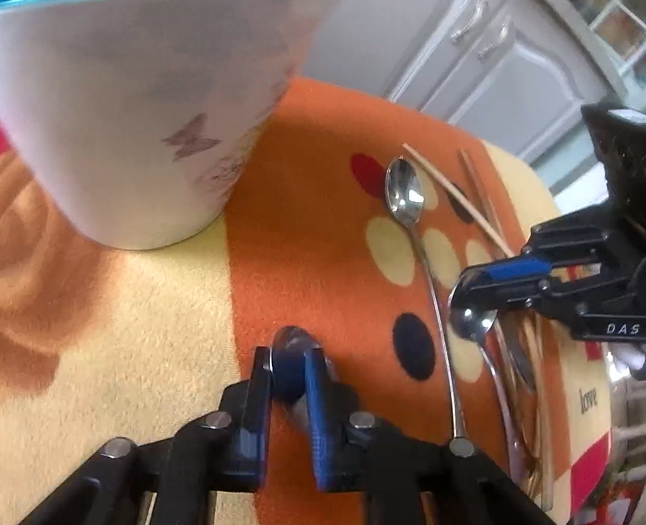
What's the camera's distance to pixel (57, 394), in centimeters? approximately 8.5 cm
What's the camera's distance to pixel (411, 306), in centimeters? approximately 16.9 cm
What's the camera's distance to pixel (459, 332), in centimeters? approximately 17.5 cm
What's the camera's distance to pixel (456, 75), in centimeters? approximately 51.6 cm
